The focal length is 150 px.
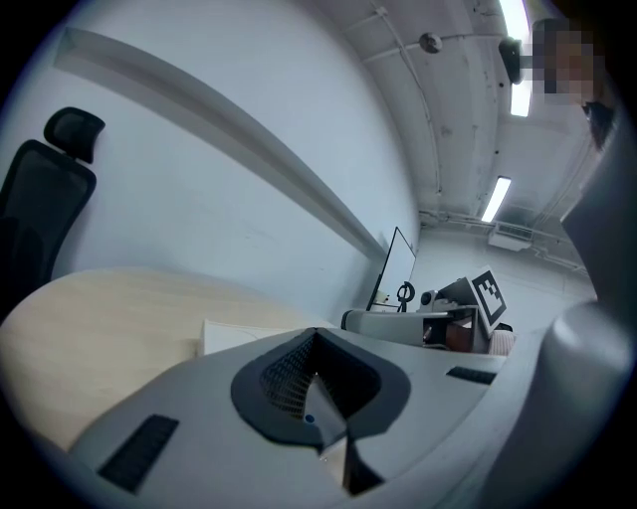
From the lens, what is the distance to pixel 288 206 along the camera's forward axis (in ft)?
3.010

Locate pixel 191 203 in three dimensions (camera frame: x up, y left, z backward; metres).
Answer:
(0.213, 0.563, -0.544)

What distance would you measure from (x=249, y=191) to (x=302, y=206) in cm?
37.2

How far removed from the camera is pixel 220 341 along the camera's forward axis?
0.695 feet

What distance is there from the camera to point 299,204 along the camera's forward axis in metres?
0.973

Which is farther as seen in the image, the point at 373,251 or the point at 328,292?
the point at 373,251

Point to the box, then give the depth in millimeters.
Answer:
[234,336], 246 millimeters

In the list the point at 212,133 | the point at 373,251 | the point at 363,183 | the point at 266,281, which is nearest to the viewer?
the point at 212,133

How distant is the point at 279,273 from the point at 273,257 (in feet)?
0.412

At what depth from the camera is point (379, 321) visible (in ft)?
0.406

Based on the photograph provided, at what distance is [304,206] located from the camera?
100.5 cm

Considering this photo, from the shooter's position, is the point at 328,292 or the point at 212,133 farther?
the point at 328,292

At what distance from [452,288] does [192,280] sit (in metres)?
0.807

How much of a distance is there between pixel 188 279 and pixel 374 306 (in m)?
1.627

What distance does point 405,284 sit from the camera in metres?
1.216

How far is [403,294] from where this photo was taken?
124.0cm

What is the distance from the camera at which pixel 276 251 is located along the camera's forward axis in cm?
93.2

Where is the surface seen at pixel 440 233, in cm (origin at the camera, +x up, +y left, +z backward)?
(47.5, -336.6, -340.5)
